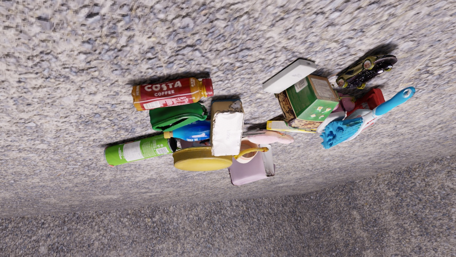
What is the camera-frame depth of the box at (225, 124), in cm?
90.8
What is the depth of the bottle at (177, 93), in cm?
72.4
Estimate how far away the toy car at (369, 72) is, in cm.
77.5
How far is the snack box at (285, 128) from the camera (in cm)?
105.8
